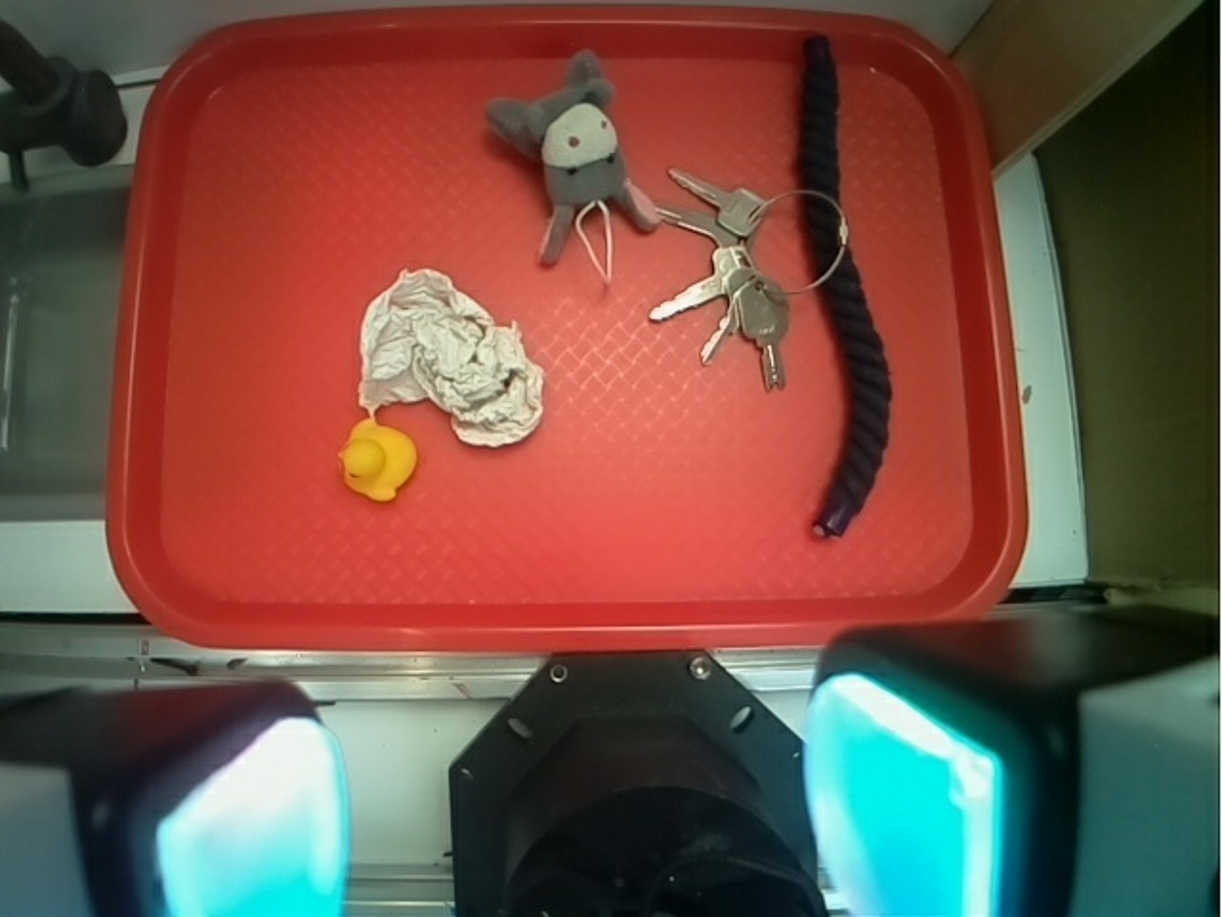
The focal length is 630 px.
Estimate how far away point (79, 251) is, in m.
0.318
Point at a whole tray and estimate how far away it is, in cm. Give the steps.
Location: (575, 554)
Edge pixels: (120, 336), (1007, 322)
Span in pixels = √((1007 - 120)² + (336 - 322)²) = 887 px
Physical span ≈ 42.3 cm
Distance = focal length × physical span / span in pixels = 630 × 42.3 / 887 = 30.0 cm
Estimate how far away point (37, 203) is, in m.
0.320
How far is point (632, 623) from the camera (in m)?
0.276
